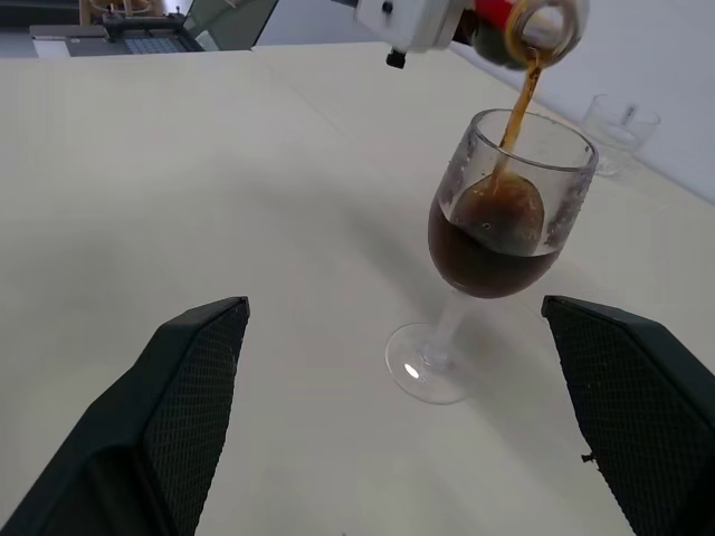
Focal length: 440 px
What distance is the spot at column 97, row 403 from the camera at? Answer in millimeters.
61mm.
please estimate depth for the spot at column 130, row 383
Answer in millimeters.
64mm.
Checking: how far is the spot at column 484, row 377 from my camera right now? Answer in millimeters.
312mm.
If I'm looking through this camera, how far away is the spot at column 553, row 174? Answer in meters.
0.179m.
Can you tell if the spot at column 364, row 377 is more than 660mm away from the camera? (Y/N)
N.
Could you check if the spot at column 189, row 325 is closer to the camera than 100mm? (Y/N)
Y.
